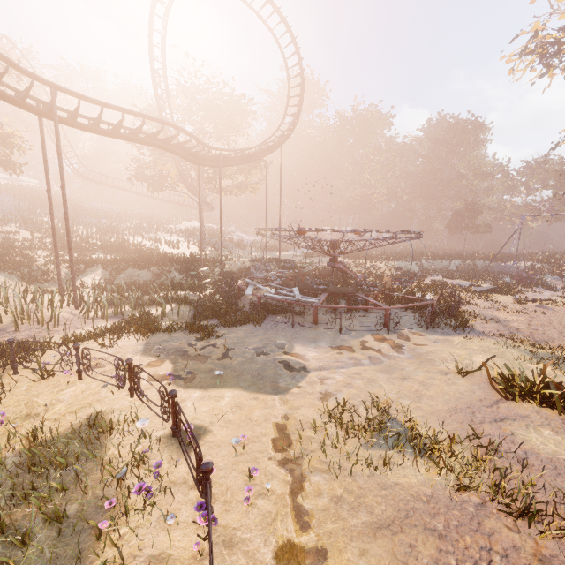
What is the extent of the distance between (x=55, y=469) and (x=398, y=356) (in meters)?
9.21

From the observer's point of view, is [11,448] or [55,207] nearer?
[11,448]

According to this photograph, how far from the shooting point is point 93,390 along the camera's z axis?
7.05 meters

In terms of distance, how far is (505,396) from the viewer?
684 cm

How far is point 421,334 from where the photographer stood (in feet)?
38.4

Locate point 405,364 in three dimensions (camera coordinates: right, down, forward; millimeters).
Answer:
(3906, 2590, 8961)

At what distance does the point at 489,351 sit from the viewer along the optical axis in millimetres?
9641

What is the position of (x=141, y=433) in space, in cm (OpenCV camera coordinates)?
(-269, 287, 539)

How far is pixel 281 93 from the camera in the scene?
235ft

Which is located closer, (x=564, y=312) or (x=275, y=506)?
(x=275, y=506)

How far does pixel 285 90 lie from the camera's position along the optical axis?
69.4 meters

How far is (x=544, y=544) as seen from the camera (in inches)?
145

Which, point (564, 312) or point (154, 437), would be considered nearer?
point (154, 437)

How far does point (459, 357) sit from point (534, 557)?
644cm

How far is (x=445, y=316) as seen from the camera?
510 inches

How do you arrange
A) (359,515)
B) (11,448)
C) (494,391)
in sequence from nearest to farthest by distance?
(359,515), (11,448), (494,391)

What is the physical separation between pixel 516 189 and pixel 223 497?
80.5 metres

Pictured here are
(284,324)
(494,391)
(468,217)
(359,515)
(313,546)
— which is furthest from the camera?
(468,217)

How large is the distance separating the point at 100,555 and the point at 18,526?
153cm

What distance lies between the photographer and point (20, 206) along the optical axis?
3591cm

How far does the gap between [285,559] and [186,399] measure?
409 centimetres

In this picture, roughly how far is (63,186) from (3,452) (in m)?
10.9

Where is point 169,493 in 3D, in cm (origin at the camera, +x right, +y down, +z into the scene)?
(-172, 323, 432)
